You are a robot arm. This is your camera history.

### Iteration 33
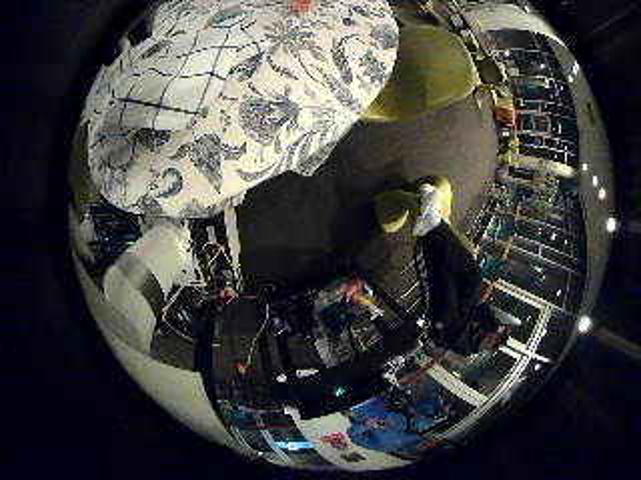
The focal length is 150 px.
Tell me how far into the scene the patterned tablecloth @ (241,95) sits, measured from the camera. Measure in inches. 6.2 inches
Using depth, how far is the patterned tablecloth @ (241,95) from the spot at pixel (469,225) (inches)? 165.0 inches
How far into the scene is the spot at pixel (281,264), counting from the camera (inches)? 40.5 inches
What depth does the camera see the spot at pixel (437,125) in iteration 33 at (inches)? 62.6 inches
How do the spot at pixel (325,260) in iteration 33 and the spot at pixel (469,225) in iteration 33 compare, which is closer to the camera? the spot at pixel (325,260) in iteration 33

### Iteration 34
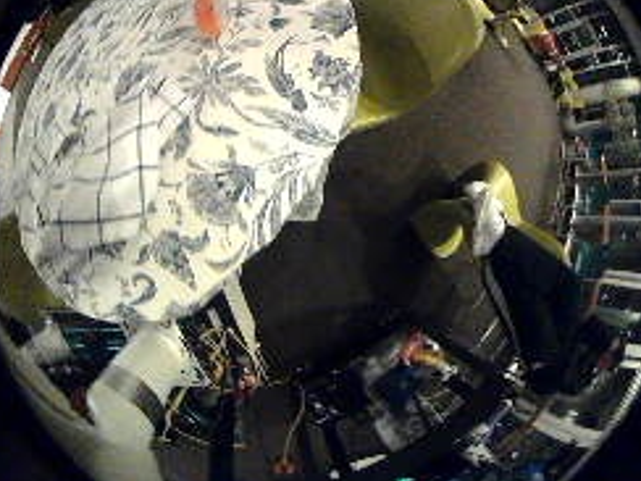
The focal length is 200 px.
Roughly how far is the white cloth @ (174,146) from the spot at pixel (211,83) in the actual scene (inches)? 3.8 inches
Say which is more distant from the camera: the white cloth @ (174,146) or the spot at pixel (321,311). the spot at pixel (321,311)
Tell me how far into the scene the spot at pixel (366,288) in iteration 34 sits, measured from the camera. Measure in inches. 46.9 inches
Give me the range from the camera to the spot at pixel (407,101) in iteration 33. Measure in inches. 22.5 inches
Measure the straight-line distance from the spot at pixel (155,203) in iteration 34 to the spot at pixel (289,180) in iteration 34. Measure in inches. 7.0 inches
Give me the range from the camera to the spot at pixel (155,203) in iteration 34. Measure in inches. 8.0 inches
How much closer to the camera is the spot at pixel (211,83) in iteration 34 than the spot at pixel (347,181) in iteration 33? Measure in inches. 38.9 inches
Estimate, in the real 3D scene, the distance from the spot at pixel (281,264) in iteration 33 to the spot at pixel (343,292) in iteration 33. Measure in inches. 19.9 inches
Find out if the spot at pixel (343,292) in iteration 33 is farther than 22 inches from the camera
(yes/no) yes
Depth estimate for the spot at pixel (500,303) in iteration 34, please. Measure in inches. 27.9 inches
